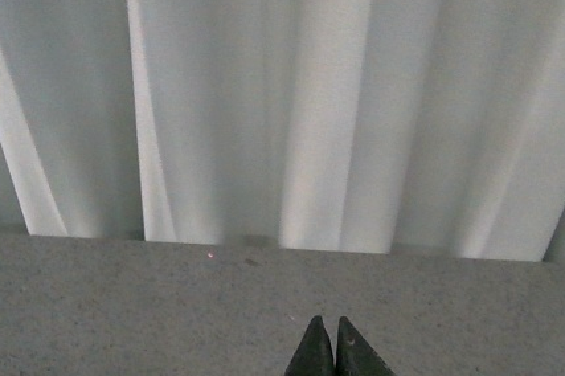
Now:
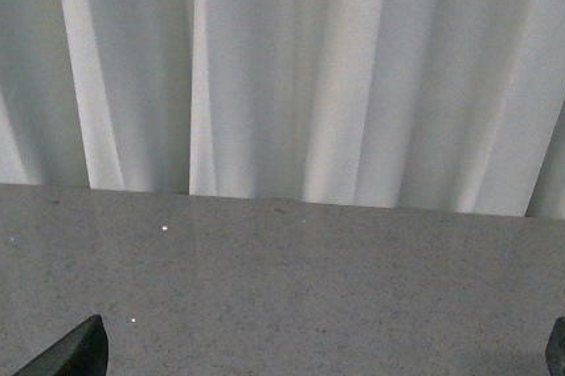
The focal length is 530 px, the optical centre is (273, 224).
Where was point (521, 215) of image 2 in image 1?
[539, 260]
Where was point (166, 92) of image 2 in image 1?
[108, 122]
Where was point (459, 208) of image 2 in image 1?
[465, 254]
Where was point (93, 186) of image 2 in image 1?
[31, 232]
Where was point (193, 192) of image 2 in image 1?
[149, 239]
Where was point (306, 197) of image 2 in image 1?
[282, 243]
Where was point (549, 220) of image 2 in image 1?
out of view
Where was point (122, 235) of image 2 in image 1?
[59, 301]
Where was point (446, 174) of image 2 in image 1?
[449, 213]
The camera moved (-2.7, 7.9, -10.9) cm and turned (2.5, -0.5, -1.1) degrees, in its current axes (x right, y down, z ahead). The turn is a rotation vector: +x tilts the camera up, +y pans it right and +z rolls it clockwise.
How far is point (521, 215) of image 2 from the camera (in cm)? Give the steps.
Match in image 1: (539, 260)
Lens distortion: small
With the camera's turn undone = (539, 260) rotated by (-2.5, 0.5, 1.1) degrees = (545, 289)
Shift in y = 289 - 215 = 74 px
Pixels from centre = 289 - 224 = 65 px
Depth = (focal length × move down - pixels from centre × move ahead) / shift = (530 × 7.9 - 65 × (-10.9)) / 74 = (4187 - (-708.5)) / 74 = 4895.5 / 74 = 66.2 cm
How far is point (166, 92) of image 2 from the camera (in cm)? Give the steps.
Match in image 1: (108, 122)
Lens distortion: small
With the camera's turn undone = (108, 122) rotated by (-2.5, 0.5, 1.1) degrees = (116, 143)
Shift in y = 143 - 92 = 51 px
Pixels from centre = 143 - 224 = -81 px
Depth = (focal length × move down - pixels from centre × move ahead) / shift = (530 × 7.9 - (-81) × (-10.9)) / 51 = (4187 - 882.9) / 51 = 3304.1 / 51 = 64.8 cm
